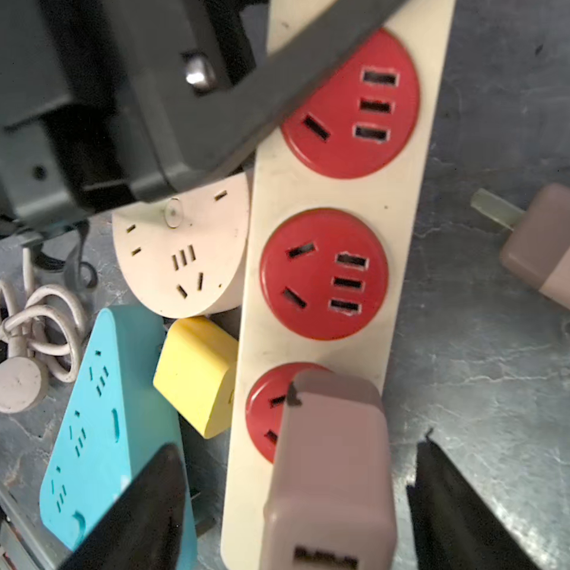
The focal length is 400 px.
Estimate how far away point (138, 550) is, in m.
0.064
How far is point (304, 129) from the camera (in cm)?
10.1
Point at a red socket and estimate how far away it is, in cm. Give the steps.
Position in the image: (325, 277)
Edges: (278, 228), (370, 320)
Size in pixels = √((370 − 278)² + (320 − 228)²) = 130 px
True size ≈ 3.4 cm
Distance from the camera = focal length × true size ÷ size in pixels = 400 × 3.4 ÷ 130 = 10.5 cm
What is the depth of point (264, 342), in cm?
11.7
